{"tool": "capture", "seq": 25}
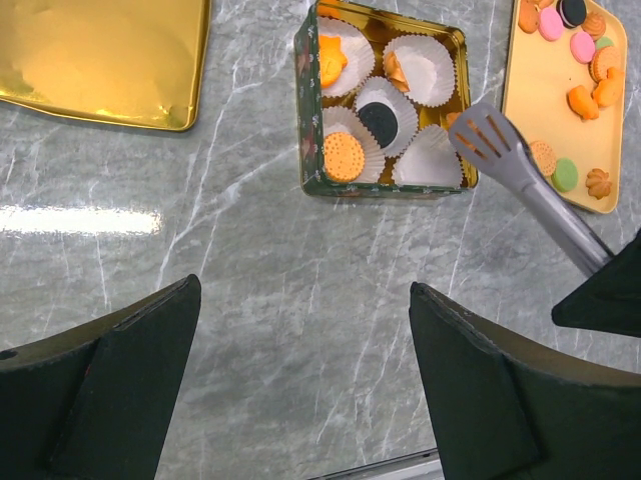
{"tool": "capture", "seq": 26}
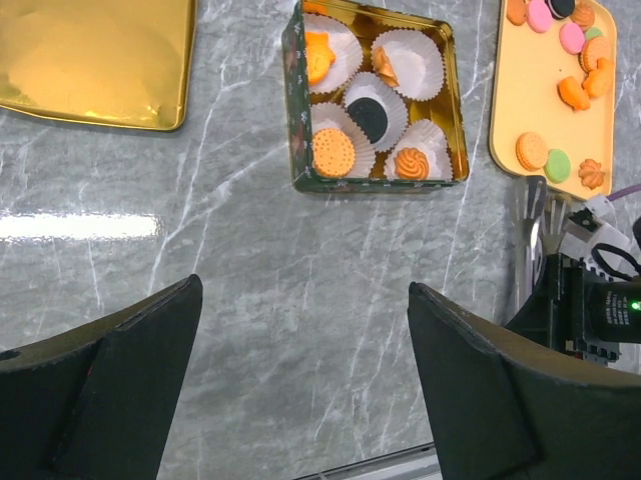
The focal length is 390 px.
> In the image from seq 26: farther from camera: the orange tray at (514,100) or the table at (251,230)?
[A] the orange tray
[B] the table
A
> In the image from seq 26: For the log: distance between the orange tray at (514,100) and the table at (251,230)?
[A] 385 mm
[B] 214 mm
A
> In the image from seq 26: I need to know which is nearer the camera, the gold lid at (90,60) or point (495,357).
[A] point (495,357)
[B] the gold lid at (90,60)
A
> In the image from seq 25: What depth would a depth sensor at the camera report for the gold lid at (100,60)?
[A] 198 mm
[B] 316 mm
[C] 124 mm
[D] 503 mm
B
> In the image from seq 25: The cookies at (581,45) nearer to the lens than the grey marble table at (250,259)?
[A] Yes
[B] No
B
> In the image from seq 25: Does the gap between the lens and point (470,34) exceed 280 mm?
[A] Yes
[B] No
A
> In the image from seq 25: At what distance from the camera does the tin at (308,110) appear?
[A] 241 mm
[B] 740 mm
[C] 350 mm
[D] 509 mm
C
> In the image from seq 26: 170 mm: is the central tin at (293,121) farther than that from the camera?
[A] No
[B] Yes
B
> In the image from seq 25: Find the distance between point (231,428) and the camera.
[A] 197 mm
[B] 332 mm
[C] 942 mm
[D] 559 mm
B
